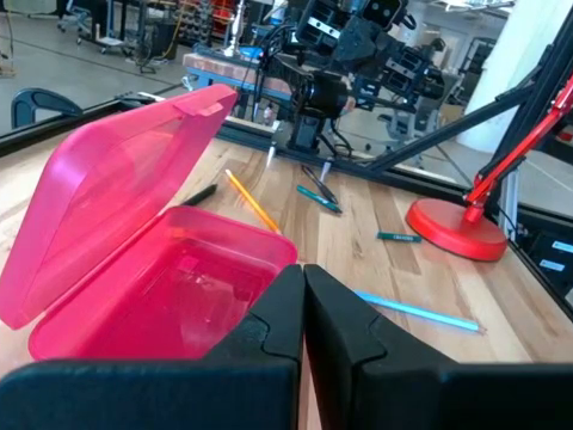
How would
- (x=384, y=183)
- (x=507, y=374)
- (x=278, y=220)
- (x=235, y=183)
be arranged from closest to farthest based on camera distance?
(x=507, y=374)
(x=278, y=220)
(x=235, y=183)
(x=384, y=183)

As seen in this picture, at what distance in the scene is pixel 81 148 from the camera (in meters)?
0.154

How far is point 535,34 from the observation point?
3.315 metres

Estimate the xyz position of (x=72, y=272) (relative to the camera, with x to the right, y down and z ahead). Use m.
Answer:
(-0.135, 0.036, 0.237)

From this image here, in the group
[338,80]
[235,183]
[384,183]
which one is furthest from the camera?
[384,183]

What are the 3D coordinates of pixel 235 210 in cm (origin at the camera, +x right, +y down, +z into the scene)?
(-6.7, -0.5, 50.9)

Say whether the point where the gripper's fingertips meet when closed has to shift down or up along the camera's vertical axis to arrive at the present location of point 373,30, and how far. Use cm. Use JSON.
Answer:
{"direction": "up", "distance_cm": 27.0}

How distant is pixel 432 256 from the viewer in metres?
0.538

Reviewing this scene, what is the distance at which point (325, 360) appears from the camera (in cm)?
8.0

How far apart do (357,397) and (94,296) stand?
269mm

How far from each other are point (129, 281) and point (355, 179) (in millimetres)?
515

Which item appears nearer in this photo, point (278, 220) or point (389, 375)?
point (389, 375)

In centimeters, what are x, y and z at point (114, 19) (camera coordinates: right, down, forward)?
(-212.5, -240.3, 465.6)

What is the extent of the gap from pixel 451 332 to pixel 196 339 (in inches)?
10.01

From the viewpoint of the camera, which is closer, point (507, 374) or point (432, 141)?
point (507, 374)

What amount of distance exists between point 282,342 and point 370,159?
74.6cm

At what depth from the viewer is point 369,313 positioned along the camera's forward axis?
0.077 meters

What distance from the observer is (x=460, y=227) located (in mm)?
594

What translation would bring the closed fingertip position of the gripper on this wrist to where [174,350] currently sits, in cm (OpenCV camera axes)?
(-8.9, 8.0, 17.2)

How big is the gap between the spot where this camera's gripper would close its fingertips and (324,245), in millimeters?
379

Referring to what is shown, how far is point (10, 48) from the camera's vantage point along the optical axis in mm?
3822

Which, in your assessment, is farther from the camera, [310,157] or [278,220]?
[310,157]

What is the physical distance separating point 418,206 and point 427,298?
0.224 m

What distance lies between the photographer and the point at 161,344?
0.928 feet

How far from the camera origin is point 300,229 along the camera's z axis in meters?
0.506

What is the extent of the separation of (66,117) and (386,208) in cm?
54.0

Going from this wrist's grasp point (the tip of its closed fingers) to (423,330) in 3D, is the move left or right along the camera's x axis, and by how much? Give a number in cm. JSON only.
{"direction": "right", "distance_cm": 12.8}
